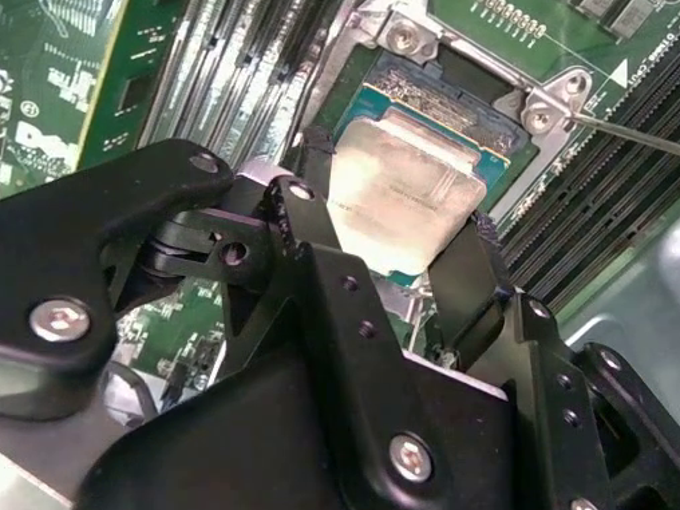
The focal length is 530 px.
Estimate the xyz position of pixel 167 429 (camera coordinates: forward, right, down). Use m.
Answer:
(0.061, -0.019, 0.019)

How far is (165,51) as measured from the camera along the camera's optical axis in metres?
0.142

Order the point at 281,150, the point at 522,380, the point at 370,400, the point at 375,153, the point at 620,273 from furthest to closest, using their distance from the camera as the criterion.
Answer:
the point at 620,273 → the point at 281,150 → the point at 375,153 → the point at 522,380 → the point at 370,400

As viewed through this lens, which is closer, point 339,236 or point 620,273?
point 339,236

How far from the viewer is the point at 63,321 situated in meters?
0.061

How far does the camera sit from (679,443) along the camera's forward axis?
0.311ft

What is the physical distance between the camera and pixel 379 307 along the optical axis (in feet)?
0.277

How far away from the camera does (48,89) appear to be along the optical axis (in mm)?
158

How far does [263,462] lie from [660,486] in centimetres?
7.0

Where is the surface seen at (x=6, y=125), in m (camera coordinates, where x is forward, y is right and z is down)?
(0.166, -0.104, -0.041)

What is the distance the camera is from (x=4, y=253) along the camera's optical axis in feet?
0.212

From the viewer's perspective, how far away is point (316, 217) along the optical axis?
0.350ft

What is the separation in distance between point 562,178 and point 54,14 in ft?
0.518

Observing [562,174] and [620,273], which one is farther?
[620,273]

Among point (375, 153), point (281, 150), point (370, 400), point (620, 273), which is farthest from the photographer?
point (620, 273)

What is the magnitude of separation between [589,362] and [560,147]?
75 mm

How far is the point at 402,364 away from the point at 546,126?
10.5 cm

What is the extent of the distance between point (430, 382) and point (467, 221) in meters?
0.073

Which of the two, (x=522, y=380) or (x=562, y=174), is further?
(x=562, y=174)

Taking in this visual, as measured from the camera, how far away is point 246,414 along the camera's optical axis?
2.60 inches

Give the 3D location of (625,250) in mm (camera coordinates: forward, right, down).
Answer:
(182, 100, -1)

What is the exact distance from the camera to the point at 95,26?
0.479 feet
